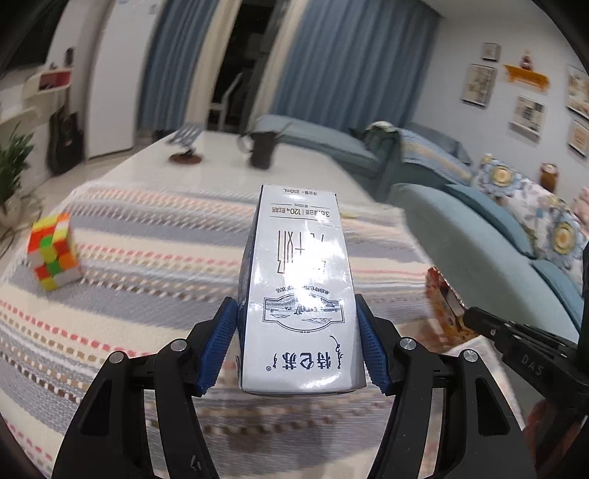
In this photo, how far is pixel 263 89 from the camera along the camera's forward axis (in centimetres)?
172.7

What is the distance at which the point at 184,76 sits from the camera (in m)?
1.438

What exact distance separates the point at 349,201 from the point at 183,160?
1.380 ft

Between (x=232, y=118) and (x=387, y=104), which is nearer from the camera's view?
(x=387, y=104)

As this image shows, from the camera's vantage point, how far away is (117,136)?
131.2 cm

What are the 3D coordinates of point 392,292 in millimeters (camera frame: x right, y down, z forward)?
(137, 67, 291)

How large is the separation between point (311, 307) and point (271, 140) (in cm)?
53.7

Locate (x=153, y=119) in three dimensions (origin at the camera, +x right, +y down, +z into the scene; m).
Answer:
(-1.330, -1.172, 1.601)

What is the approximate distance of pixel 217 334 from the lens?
83 millimetres

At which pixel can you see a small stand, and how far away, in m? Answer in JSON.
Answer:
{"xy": [185, 146], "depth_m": 0.474}

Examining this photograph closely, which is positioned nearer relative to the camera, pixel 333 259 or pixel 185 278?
pixel 333 259

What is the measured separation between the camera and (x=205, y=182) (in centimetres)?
43.2

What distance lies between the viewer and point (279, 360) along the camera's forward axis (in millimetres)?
87

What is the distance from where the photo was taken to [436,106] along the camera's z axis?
65.77 inches

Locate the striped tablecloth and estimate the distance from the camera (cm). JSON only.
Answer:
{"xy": [129, 294], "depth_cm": 17.6}

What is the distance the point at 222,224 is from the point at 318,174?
0.446 m

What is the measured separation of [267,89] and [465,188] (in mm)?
1817

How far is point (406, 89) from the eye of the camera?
183.7 cm

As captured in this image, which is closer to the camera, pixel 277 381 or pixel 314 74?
pixel 277 381
